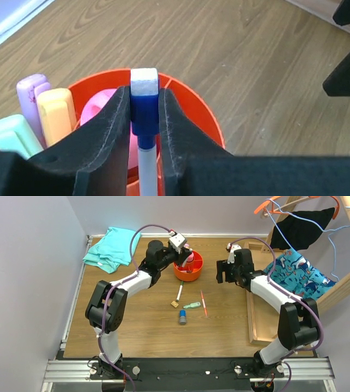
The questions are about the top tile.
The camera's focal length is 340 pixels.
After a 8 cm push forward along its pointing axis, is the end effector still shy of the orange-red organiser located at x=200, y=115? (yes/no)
no
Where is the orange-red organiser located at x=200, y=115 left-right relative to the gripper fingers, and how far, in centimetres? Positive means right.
+3.9
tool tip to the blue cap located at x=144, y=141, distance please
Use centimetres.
2.1
